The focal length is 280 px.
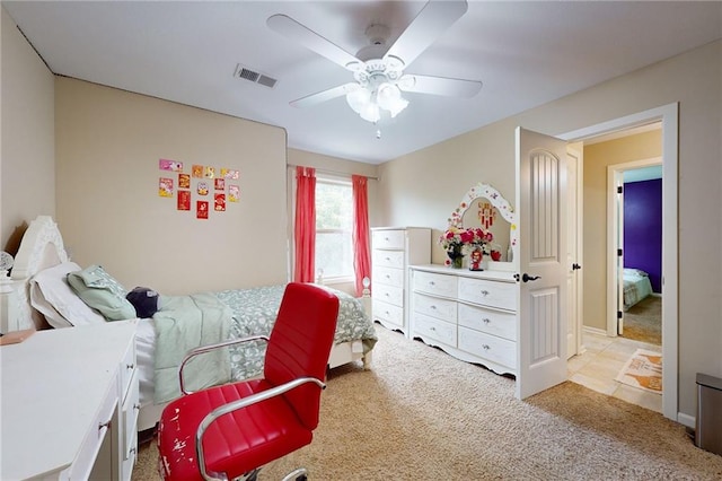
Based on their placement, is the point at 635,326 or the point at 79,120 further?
the point at 635,326

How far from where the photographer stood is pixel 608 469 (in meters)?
1.52

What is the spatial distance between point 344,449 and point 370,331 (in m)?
1.00

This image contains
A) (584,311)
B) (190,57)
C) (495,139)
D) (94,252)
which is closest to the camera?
(190,57)

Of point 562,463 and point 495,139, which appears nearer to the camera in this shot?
point 562,463

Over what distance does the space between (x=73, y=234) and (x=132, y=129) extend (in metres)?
1.04

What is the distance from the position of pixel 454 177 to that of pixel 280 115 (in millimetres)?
2191

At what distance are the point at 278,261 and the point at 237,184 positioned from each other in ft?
3.29

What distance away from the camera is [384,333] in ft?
12.1

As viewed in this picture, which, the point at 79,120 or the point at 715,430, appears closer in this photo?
the point at 715,430

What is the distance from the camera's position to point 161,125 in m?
2.68

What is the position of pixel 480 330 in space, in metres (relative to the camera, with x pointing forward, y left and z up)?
(2.68, -1.15, -0.87)

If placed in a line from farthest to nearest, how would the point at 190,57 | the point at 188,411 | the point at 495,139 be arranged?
the point at 495,139
the point at 190,57
the point at 188,411

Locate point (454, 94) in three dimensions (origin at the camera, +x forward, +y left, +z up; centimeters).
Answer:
(181, -61, 96)

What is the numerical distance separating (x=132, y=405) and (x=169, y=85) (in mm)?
2456

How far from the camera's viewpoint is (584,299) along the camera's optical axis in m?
3.63

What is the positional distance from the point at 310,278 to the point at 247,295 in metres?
1.34

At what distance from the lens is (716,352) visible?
178 centimetres

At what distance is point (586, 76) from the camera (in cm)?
218

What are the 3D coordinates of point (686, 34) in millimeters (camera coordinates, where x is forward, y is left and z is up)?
(1725, -2025, 1281)

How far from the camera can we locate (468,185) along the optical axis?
3342 millimetres

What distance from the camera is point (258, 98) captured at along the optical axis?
2.62 meters

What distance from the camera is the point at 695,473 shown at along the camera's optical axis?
1484 millimetres
